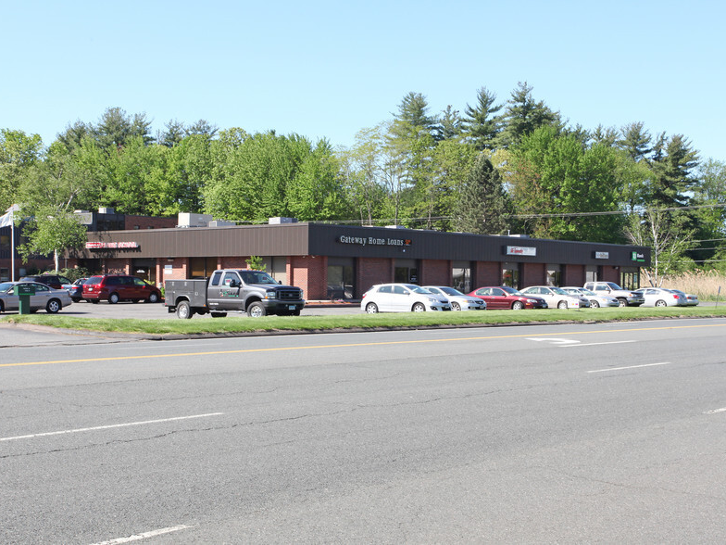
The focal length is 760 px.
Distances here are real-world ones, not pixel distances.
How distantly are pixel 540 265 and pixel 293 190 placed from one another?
25.7 m

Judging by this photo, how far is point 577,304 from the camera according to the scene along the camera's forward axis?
43425 mm

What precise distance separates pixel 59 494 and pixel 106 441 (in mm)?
1758

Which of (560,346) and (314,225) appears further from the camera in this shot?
(314,225)

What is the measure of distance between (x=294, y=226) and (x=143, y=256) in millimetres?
14770

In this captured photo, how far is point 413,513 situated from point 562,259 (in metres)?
57.5

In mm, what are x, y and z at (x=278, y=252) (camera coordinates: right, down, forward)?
(-5186, -1219, 46494)

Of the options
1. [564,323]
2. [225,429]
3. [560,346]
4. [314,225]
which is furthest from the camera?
[314,225]

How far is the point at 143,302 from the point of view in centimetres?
4775

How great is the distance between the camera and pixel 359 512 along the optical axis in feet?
18.4

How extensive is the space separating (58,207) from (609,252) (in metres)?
47.6

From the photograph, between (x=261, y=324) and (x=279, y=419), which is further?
(x=261, y=324)

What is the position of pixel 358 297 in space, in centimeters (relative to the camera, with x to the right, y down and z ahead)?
(-26, 161, 4806)

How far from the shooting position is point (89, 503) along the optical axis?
5.63m

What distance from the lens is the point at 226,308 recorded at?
29.4 metres

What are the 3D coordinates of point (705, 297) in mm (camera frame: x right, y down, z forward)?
(26871, 1927, 60132)

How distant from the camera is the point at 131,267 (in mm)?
56638

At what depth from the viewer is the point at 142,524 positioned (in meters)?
5.23

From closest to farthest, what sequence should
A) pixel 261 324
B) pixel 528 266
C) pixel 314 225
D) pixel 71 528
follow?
1. pixel 71 528
2. pixel 261 324
3. pixel 314 225
4. pixel 528 266

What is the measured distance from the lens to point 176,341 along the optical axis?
1956 cm

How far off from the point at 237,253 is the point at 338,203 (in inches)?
1042

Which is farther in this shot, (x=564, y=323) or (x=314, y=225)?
(x=314, y=225)

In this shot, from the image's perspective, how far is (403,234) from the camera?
49.8 meters
